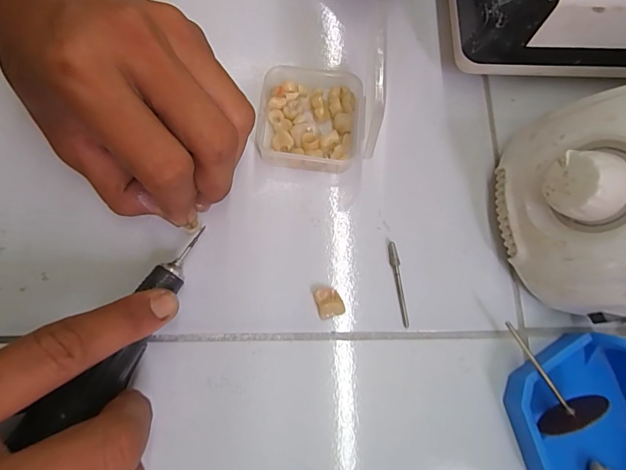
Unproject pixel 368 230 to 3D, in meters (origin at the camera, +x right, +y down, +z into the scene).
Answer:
(0.030, -0.002, 0.212)

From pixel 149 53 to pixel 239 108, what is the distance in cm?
4.3

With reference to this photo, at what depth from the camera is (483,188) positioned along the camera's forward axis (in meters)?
0.220

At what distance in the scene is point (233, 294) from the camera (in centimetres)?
20.0

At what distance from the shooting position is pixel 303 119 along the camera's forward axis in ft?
0.709

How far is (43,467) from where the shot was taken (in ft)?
0.388

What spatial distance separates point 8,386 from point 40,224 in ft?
0.365

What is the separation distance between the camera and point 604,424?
0.190m

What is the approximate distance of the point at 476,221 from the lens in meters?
0.215

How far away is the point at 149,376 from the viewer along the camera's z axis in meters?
0.187

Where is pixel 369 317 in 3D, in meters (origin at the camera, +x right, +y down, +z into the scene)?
(0.029, 0.043, 0.202)

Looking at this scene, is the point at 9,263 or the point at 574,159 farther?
the point at 9,263

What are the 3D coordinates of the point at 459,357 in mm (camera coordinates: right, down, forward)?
(74, 62, 198)

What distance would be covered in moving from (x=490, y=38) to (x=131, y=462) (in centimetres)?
23.7

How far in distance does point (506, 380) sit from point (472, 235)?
0.075 m

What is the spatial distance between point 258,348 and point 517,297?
0.452 feet

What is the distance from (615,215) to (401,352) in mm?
109

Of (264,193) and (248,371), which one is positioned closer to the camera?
(248,371)

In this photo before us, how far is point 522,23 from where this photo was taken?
0.588 ft

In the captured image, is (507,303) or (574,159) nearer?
(574,159)

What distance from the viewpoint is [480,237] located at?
8.42 inches
